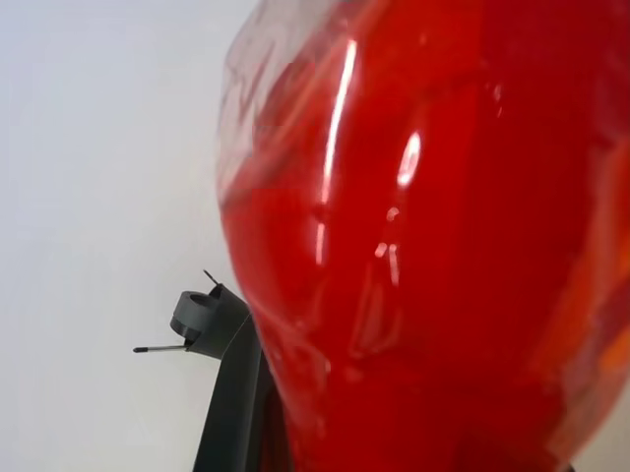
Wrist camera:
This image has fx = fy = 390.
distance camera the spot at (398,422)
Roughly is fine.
Roughly 7 cm
